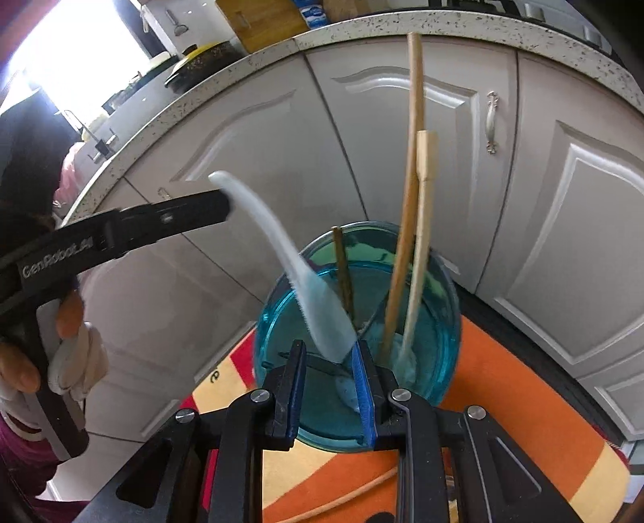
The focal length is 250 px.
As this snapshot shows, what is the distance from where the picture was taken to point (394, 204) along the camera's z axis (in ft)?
2.16

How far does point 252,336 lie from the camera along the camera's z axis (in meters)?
0.30

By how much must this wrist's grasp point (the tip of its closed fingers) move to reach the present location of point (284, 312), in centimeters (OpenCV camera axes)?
(-2.7, -1.8, 3.3)

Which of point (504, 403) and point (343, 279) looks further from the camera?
point (504, 403)

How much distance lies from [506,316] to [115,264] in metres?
0.99

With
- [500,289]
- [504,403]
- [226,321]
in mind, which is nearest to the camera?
[504,403]

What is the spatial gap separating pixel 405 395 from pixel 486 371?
176mm

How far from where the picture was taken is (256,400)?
0.245ft

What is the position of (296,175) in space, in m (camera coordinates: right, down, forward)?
(-0.071, -0.282, 0.590)

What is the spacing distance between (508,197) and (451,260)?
318 mm

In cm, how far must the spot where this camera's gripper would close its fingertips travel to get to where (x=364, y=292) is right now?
4.3

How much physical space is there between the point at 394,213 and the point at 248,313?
550 millimetres

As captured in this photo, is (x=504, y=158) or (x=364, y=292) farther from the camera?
(x=504, y=158)

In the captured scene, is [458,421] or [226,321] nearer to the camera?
[458,421]

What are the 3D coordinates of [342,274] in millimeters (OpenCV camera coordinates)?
(10, -6, 142)

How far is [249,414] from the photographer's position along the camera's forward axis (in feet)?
0.22

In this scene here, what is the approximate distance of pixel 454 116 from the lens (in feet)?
0.95

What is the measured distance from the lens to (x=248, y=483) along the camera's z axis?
0.144 feet

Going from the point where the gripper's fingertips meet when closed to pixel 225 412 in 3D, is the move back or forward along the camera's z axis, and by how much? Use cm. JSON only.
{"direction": "back", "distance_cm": 5.8}

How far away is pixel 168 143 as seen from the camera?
345 mm

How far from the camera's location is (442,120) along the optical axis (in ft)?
1.03

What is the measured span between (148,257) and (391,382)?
564 millimetres

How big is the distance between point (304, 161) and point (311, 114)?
0.13 m

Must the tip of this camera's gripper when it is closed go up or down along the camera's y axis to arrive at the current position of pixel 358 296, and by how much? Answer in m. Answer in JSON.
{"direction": "up", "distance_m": 0.030}

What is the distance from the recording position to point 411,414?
6.7 centimetres

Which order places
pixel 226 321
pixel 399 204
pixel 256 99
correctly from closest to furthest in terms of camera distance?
1. pixel 256 99
2. pixel 399 204
3. pixel 226 321

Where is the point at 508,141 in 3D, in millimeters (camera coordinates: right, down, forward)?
(273, -214, 244)
